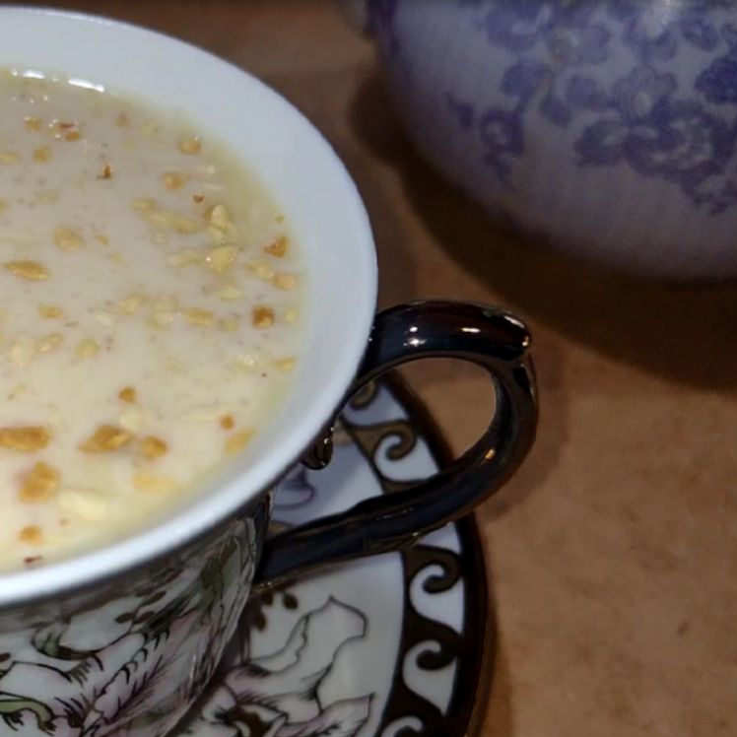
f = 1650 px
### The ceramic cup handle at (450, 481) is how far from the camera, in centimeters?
19.3 centimeters

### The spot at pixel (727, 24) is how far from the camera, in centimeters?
21.2 centimeters

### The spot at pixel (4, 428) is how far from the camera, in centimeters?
17.2 centimeters

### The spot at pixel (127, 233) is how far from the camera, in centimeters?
19.5 centimeters

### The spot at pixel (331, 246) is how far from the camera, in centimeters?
18.7 centimeters

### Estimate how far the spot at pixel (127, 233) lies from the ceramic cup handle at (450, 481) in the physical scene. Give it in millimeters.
48 millimeters

